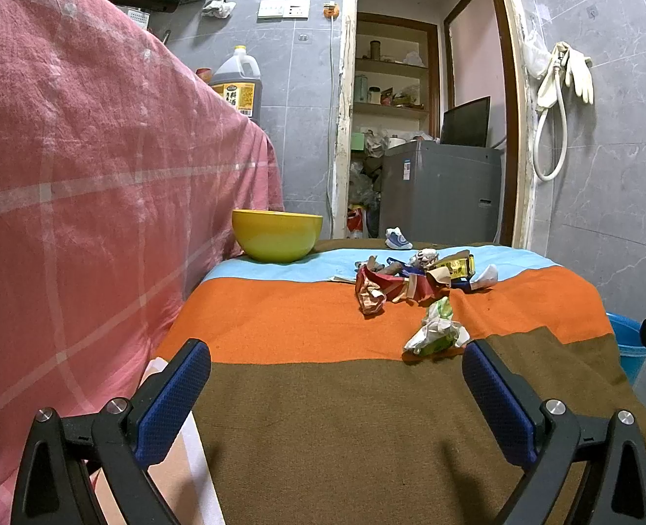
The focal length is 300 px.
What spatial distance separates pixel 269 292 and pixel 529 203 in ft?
3.486

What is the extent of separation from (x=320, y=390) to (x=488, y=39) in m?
1.941

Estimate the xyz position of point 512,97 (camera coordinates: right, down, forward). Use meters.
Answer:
(0.759, -0.663, 0.899)

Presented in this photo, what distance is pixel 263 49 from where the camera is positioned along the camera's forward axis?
2.541 feet

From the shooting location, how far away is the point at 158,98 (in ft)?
0.652

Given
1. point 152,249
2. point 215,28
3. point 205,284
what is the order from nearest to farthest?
point 152,249 → point 205,284 → point 215,28

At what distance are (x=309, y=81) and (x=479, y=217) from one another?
1.005m

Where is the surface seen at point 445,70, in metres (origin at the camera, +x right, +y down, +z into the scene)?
(0.917, -1.449, 1.798)

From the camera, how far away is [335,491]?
9.7 centimetres

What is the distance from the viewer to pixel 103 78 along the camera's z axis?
124 mm

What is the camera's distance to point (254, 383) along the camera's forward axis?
0.168 m

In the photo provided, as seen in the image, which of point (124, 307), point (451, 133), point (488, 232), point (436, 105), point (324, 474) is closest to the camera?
point (324, 474)

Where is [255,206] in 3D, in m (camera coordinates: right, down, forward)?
(-0.141, -0.116, 0.610)

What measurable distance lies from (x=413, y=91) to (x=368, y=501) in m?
2.486

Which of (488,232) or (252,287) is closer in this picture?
(252,287)

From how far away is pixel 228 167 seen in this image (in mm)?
434

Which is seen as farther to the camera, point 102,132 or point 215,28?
point 215,28

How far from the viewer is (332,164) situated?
0.882 m

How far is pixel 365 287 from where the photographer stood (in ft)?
0.849

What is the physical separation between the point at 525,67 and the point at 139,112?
1.267m

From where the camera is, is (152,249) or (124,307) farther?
(152,249)

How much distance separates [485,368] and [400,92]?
2.400 metres

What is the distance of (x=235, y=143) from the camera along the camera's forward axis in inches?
18.03
